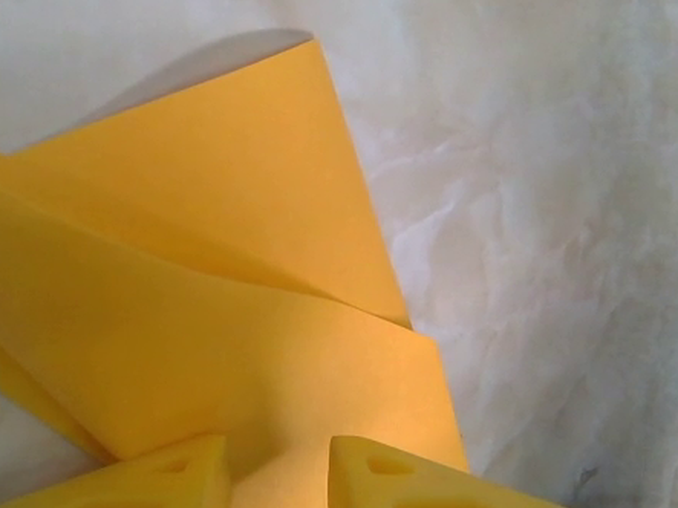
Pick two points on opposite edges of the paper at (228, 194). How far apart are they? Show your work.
True span ~ 7.0 cm
Edge pixels: (66, 433), (322, 58)
Span in pixels = sqrt((322 - 66)**2 + (433 - 58)**2) = 454 px
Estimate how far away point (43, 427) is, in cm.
7.8
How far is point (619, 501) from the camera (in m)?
0.188
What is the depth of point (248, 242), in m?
0.094
